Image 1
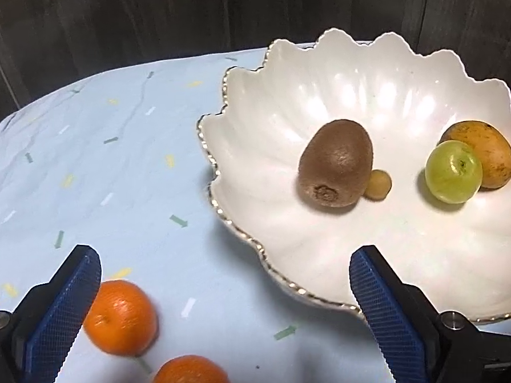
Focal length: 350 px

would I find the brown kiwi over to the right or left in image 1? right
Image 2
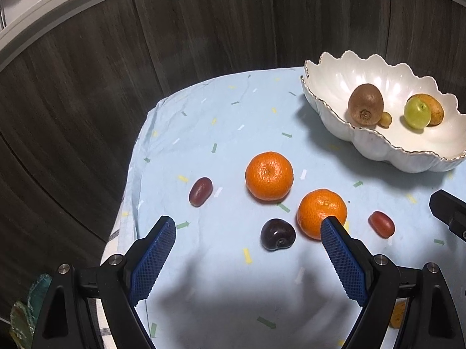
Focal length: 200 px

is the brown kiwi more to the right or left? right
